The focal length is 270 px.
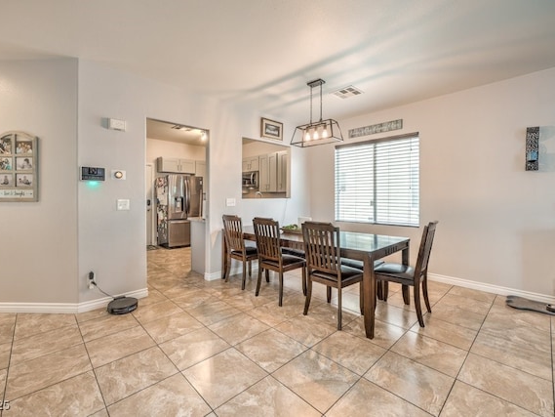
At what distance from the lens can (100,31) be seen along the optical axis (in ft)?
7.31

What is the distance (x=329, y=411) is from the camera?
1530 mm

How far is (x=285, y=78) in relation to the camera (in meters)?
3.18

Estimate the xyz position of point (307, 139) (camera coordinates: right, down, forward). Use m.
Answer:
(0.36, -0.85, 3.29)

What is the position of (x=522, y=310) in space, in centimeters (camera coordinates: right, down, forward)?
(259, 108, 296)

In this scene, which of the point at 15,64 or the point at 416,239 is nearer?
the point at 15,64

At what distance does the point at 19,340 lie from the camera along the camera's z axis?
2157 millimetres

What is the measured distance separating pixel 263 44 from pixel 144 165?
6.23 ft

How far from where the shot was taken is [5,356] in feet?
6.33

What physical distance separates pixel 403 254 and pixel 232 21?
2.84 m

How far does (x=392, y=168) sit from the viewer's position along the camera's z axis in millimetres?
4334

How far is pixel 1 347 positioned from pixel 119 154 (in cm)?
198

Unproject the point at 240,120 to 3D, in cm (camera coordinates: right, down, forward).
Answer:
(-58, -135, 409)

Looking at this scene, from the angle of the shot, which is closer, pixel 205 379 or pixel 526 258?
pixel 205 379

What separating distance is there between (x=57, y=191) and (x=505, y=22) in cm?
435

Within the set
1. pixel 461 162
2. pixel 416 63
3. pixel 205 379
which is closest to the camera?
pixel 205 379

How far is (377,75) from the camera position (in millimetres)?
3117

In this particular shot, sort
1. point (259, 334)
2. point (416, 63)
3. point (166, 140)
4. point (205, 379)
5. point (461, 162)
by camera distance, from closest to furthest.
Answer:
point (205, 379)
point (259, 334)
point (416, 63)
point (461, 162)
point (166, 140)

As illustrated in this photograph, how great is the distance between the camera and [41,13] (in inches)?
77.7

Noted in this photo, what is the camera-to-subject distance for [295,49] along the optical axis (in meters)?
2.55

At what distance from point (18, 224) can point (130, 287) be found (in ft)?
4.26

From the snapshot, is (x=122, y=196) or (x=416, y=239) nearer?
(x=122, y=196)

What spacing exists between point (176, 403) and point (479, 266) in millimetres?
3827
